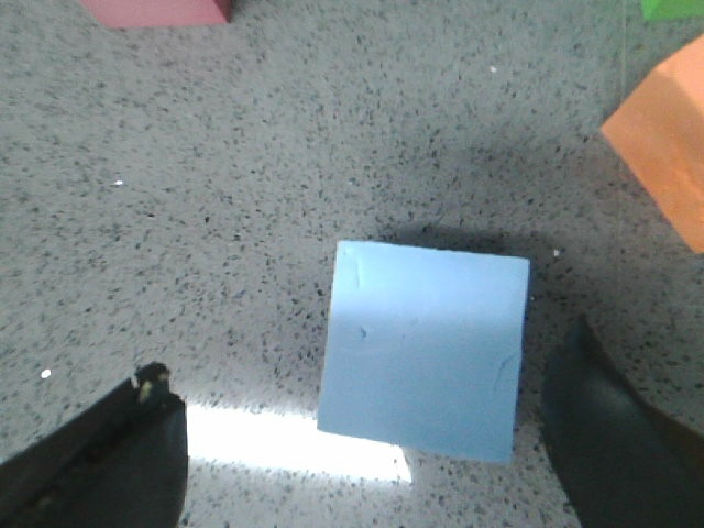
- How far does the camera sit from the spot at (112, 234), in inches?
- 9.7 inches.
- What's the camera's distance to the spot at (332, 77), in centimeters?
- 24.5 centimeters.
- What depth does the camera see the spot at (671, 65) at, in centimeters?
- 17.0 centimeters.
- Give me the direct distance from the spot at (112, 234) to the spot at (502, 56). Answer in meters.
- 0.190 meters.
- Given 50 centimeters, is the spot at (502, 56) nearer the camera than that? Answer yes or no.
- Yes.
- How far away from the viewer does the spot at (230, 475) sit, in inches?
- 8.8 inches.
